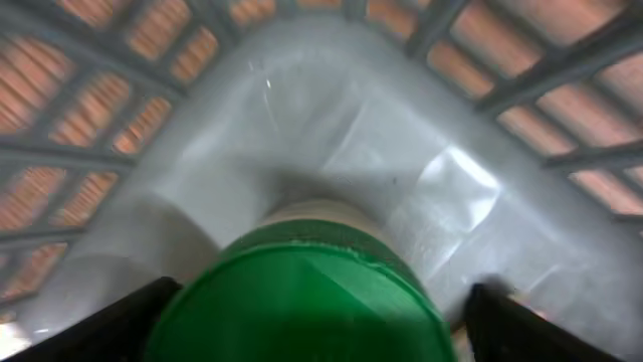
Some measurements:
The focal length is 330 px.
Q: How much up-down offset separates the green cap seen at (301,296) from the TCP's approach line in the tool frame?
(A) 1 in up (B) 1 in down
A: A
